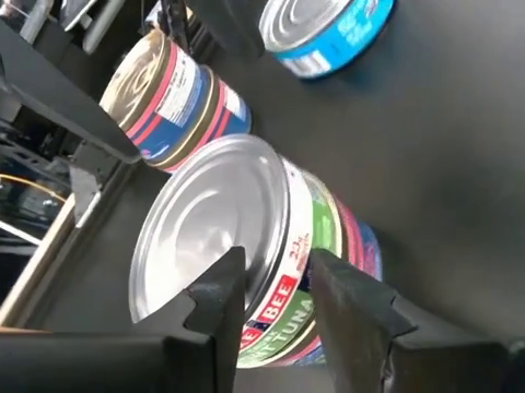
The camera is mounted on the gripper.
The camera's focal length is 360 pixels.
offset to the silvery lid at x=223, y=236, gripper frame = 2 cm to the left; 0 cm up; 1 cm forward
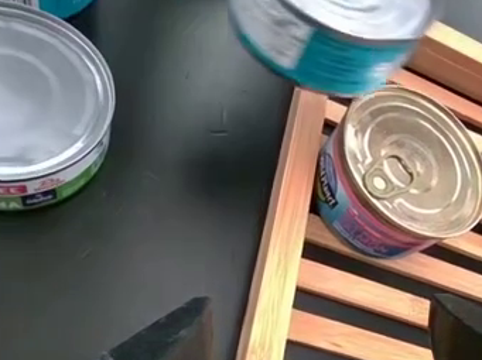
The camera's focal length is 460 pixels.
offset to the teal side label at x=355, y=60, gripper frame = 3 cm to the right; 6 cm up; 11 cm forward
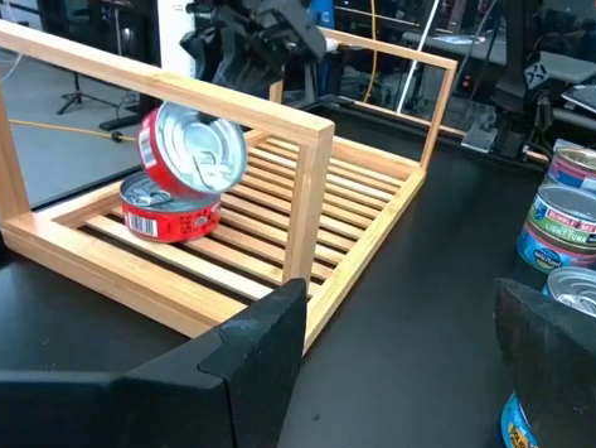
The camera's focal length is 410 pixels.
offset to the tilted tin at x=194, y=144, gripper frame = 14 cm to the left; 1 cm up; 23 cm forward
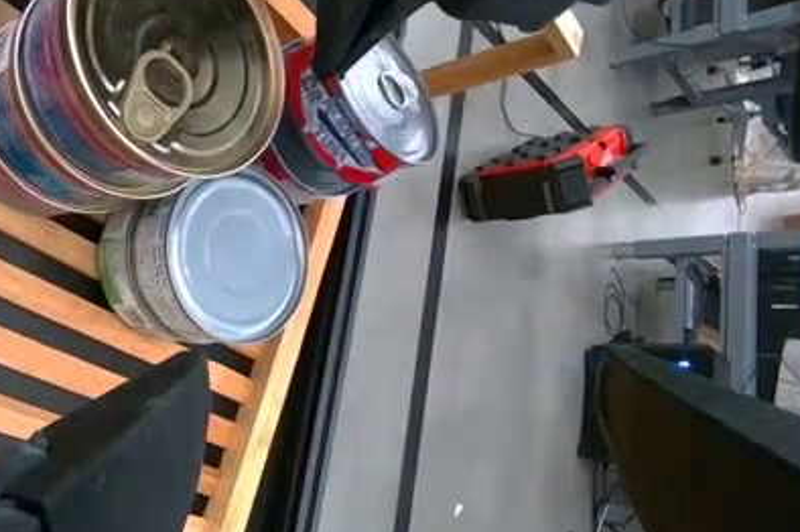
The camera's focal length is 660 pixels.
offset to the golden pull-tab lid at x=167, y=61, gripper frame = 6 cm to the left; 4 cm up; 14 cm forward
